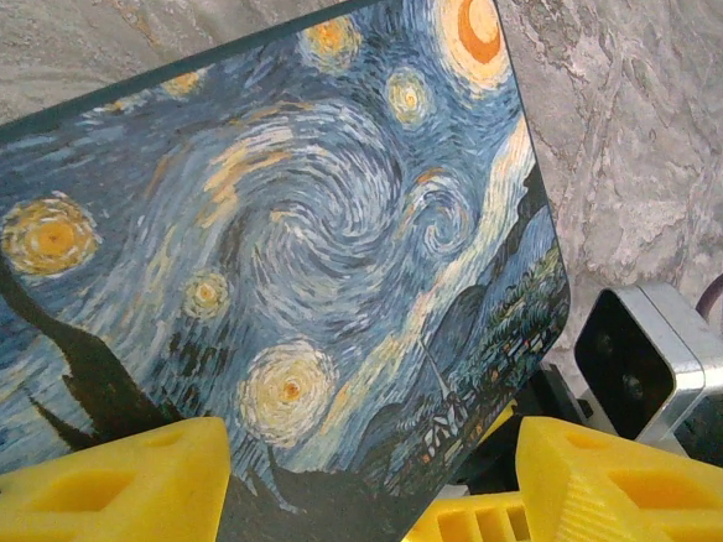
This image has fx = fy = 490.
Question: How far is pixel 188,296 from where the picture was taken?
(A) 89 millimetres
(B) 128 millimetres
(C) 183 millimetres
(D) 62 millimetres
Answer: (A) 89 millimetres

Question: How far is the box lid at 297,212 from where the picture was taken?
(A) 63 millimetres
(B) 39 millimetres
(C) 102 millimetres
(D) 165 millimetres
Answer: (C) 102 millimetres

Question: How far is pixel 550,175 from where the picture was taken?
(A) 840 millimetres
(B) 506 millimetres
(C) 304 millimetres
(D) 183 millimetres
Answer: (C) 304 millimetres

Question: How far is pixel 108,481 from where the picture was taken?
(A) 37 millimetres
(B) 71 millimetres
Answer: (B) 71 millimetres

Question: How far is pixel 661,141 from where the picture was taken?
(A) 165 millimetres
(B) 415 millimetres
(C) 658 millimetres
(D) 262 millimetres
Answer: (B) 415 millimetres

